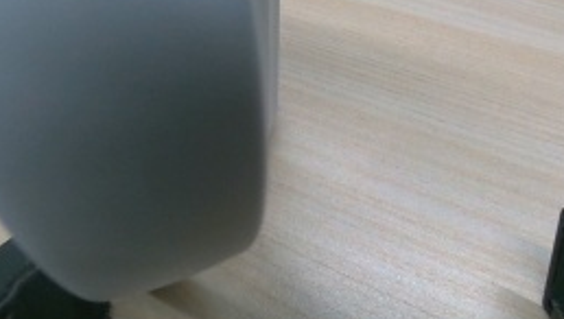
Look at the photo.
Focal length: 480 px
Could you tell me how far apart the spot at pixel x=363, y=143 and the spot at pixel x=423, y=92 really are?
28 millimetres
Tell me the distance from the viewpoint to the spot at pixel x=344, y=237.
Estimated at 110 millimetres.
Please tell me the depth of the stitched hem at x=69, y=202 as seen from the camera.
The camera can't see the stitched hem from here.
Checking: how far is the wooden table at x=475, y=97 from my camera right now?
It's about 142 millimetres away.
